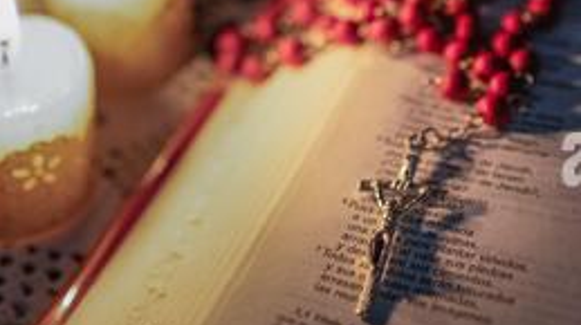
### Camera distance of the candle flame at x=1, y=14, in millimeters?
approx. 491 mm

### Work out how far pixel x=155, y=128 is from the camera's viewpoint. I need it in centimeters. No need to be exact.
approx. 53 cm

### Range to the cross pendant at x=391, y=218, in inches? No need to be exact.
approx. 18 in

